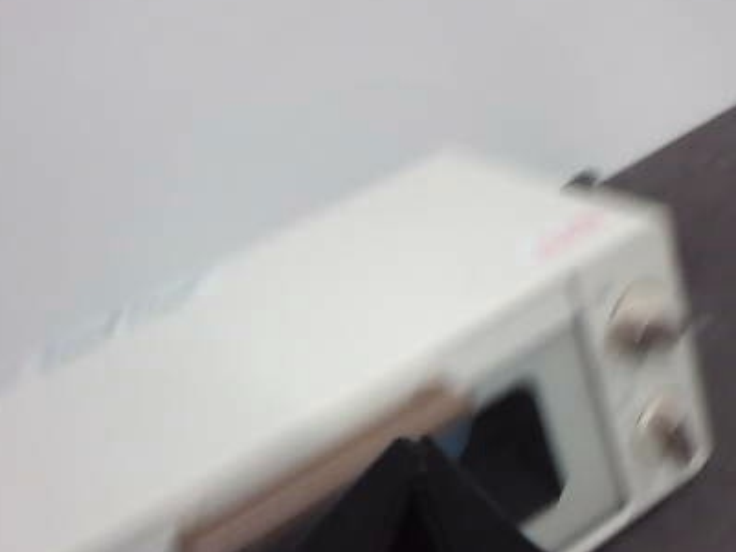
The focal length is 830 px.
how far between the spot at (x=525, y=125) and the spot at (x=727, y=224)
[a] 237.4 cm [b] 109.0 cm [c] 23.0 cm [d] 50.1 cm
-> c
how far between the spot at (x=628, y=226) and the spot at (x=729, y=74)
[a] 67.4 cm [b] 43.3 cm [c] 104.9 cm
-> a
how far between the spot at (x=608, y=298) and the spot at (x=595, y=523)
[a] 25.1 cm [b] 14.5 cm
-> b
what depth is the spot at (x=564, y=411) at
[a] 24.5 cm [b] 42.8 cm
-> b
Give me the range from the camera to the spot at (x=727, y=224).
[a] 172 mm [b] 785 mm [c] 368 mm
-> b
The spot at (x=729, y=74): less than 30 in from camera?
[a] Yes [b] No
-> b
